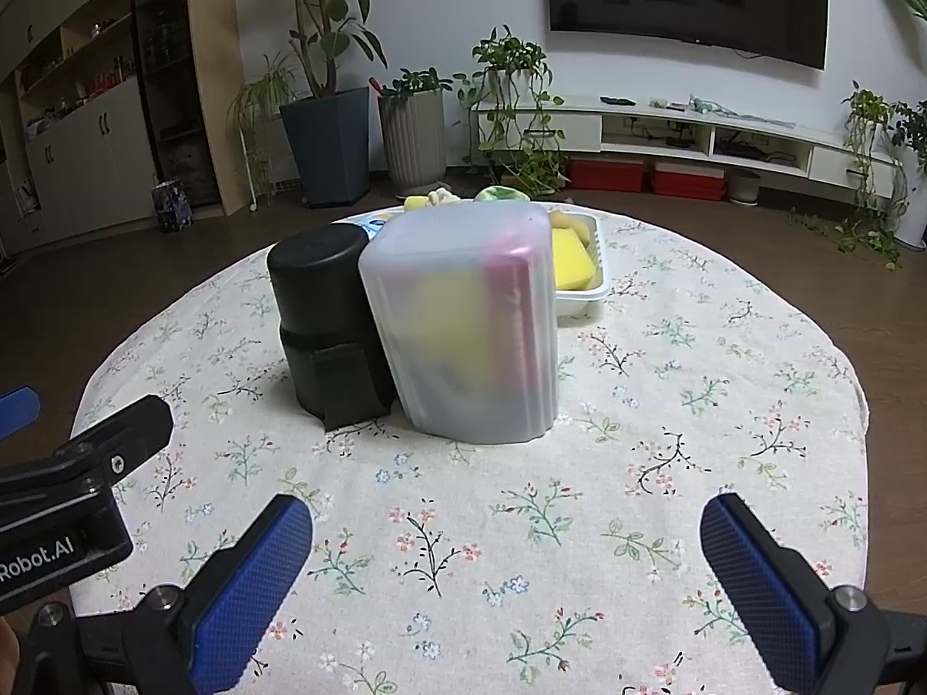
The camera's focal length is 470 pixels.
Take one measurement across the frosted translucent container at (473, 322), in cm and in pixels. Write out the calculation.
Physical span ~ 15.3 cm
Opposite edges: (445, 203), (503, 444)
Span in the image = sqrt((503 - 445)**2 + (444 - 203)**2) = 248 px
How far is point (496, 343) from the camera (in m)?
0.251
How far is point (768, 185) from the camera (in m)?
1.968
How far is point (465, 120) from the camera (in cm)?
195.9
